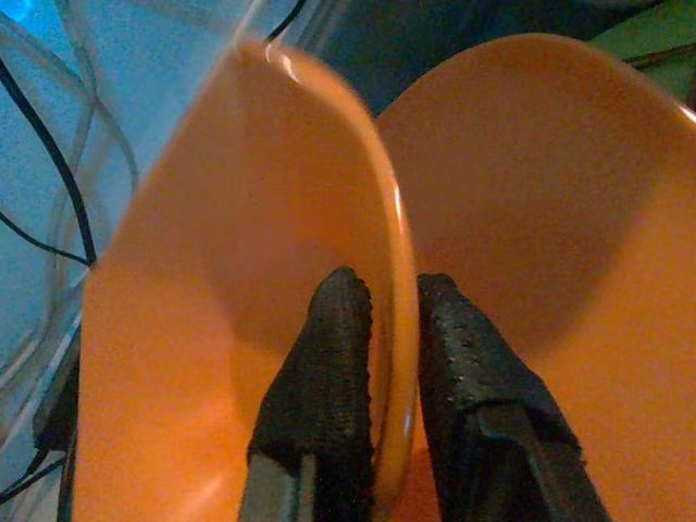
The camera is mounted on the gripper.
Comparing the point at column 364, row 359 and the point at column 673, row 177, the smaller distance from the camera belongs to the point at column 364, row 359.
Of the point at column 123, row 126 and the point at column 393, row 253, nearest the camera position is the point at column 393, row 253.
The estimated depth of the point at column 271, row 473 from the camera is 0.058 metres.
